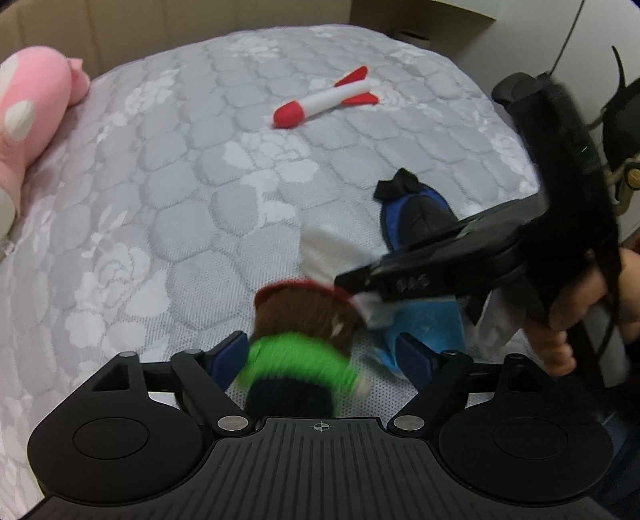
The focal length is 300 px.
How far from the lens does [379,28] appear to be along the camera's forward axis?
1.260 m

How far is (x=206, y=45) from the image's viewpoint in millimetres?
518

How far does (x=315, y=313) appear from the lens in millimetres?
183

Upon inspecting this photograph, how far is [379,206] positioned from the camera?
12.48 inches

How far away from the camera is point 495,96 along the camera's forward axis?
0.624m

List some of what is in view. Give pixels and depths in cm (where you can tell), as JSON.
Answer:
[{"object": "crocheted doll", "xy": [304, 344]}, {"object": "sock", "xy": [320, 248]}, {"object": "office chair", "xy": [536, 92]}, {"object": "grey quilted bed", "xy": [160, 200], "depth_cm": 29.5}]

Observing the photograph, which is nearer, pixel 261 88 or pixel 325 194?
pixel 325 194

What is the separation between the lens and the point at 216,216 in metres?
0.291

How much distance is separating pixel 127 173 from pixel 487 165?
0.497 m

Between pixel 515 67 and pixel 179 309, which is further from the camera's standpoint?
pixel 515 67

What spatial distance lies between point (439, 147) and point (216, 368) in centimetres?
40.2

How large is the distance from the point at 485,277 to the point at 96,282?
1.056 feet

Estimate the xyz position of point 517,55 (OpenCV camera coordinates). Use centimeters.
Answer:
(89.8, -96.4, 89.9)

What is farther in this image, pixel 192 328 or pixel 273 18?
pixel 273 18

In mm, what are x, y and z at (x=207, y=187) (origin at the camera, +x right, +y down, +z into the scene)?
(-126, -86, 308)

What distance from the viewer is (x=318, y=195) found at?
31.5cm

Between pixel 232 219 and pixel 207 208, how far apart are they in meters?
0.032

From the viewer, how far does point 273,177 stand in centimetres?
32.1
